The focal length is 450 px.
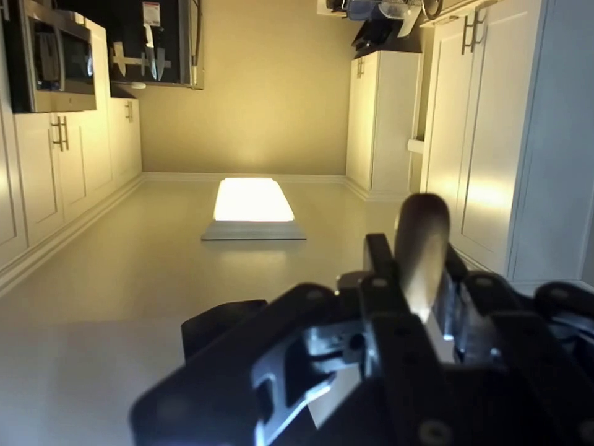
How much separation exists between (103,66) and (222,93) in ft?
3.53

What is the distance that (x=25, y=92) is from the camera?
173.6 cm

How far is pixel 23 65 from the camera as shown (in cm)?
170.6

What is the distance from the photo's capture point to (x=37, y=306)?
61.24 inches

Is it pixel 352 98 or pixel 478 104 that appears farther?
pixel 352 98

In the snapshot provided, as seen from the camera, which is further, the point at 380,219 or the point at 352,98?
the point at 352,98

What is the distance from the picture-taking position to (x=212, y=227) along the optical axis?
231.7cm

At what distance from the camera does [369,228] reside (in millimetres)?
2601

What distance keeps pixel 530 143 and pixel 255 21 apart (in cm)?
267.8

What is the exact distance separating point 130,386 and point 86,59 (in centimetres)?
187.0

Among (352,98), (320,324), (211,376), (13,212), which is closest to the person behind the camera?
(211,376)

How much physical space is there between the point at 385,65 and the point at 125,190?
2.02 meters

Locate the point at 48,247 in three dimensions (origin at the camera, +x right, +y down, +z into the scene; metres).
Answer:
(-1.061, 0.105, 2.025)

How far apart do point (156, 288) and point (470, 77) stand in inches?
60.63

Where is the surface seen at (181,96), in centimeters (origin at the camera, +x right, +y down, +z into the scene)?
(-90.7, -100.2, 366.6)

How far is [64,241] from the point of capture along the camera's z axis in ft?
7.24

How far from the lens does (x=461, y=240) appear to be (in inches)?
76.73

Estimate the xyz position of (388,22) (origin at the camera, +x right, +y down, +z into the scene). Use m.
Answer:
(0.659, -1.442, 3.236)

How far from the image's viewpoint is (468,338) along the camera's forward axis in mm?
127

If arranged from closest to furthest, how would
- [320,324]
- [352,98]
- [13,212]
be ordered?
[320,324] < [13,212] < [352,98]

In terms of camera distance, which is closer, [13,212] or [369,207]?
[13,212]

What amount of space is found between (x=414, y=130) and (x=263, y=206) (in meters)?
1.34

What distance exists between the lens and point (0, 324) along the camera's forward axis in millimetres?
1443
